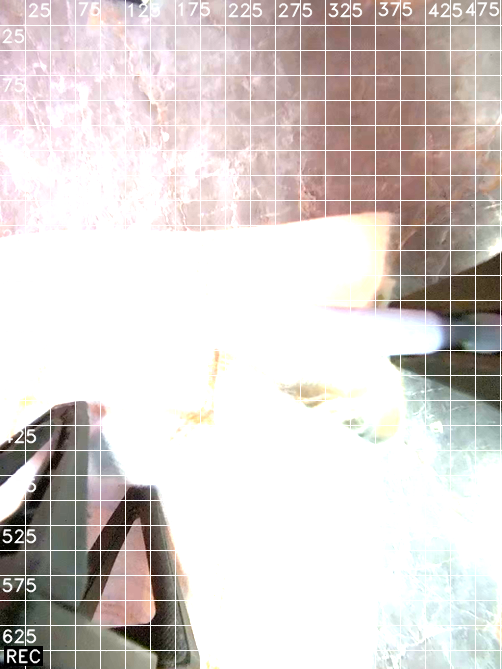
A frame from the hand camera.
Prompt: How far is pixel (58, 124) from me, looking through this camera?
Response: 226 mm

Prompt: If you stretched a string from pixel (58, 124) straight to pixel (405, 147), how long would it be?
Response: 244 mm

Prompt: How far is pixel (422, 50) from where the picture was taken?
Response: 145 mm

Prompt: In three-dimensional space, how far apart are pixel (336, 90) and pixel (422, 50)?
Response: 40 mm

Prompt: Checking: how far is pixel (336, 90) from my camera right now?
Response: 158 mm

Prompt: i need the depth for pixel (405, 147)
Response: 145 mm

